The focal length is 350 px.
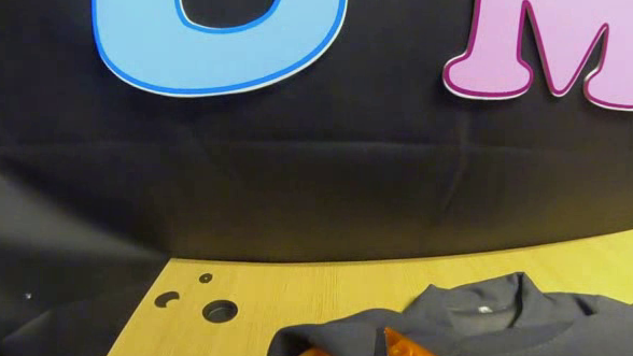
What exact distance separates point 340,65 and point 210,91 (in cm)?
14.6

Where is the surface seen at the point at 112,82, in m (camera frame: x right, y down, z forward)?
(-0.255, -0.130, 0.355)

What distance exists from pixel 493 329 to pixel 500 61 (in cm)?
39.4

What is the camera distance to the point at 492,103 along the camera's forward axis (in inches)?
14.24

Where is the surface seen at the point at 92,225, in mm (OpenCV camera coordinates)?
(-395, 91, 503)

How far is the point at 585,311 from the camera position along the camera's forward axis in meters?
0.360

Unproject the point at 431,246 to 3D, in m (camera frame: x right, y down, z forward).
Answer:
(0.185, 0.129, 0.530)

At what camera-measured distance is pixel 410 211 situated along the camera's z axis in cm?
47.5

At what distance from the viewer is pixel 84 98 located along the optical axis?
36.4 centimetres

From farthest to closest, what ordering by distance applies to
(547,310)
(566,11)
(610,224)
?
1. (610,224)
2. (547,310)
3. (566,11)

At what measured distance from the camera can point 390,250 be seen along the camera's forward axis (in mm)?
535

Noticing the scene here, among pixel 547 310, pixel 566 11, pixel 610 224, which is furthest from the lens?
pixel 610 224

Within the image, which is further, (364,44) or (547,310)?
(547,310)

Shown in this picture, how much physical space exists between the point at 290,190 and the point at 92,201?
33.1 cm

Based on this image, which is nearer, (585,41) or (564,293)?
(585,41)

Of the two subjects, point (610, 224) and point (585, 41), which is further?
point (610, 224)

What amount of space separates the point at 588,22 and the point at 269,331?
2.057 ft

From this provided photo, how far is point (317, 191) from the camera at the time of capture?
45.5 centimetres

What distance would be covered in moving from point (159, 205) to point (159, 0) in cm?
32.2

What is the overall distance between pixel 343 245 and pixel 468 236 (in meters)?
0.204

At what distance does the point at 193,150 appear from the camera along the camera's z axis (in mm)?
413

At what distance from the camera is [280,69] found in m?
0.348

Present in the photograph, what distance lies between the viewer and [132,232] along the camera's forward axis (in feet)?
1.713
